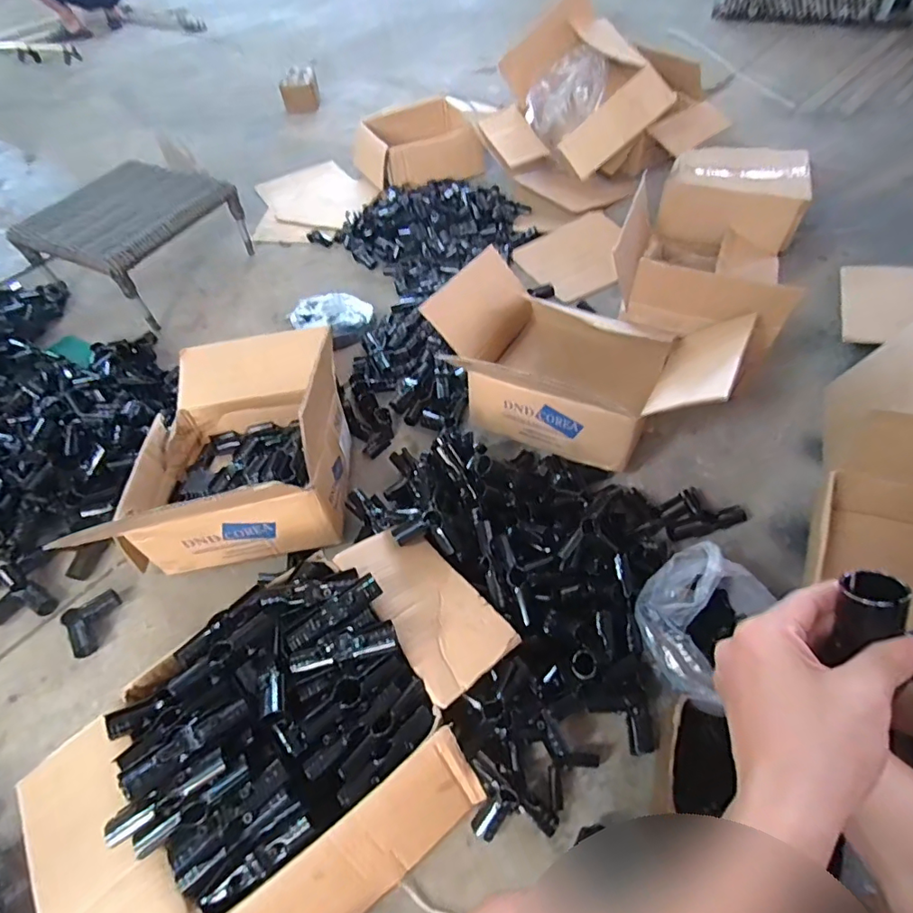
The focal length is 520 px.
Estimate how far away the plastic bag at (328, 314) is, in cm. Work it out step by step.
Opposite edges: (296, 306), (370, 323)
Real span: about 18.8 cm
Apparent span = sqrt((370 - 296)^2 + (323 - 306)^2) = 76 px
Depth = focal length * real span / apparent span = 520 * 18.8 / 76 = 128.6 cm
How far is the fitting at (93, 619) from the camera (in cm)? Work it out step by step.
Opposite edges: (65, 629), (122, 601)
Real span: about 10.3 cm
Apparent span = sqrt((122 - 65)^2 + (629 - 601)^2) = 64 px
Depth = focal length * real span / apparent span = 520 * 10.3 / 64 = 83.7 cm
